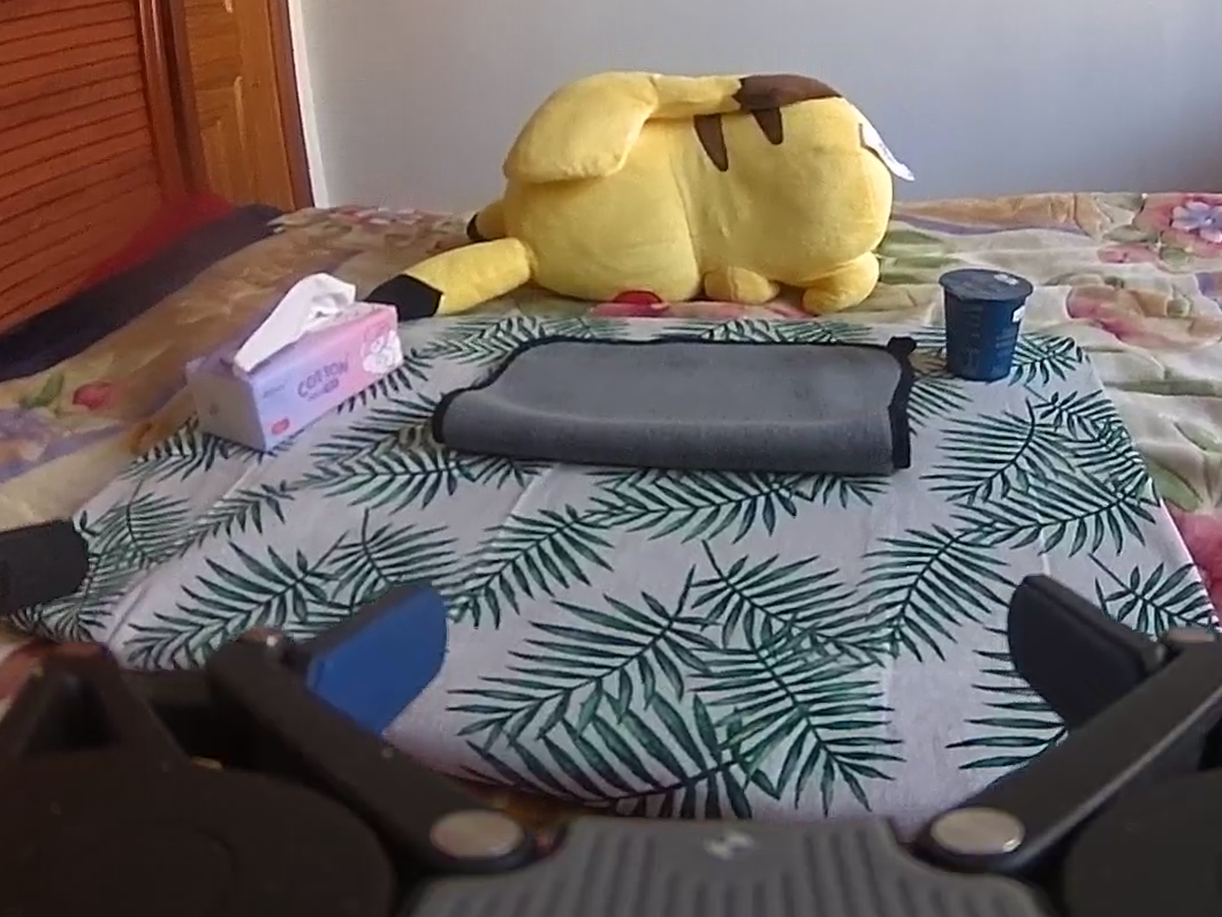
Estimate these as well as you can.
(1) Which half of a non-mirrored copy of this photo contains the dark cup, left or right?
Solution: right
(2) To push the dark cup off the farther of the photo's left and right edges, which side of it do I poke, right or left?
Solution: right
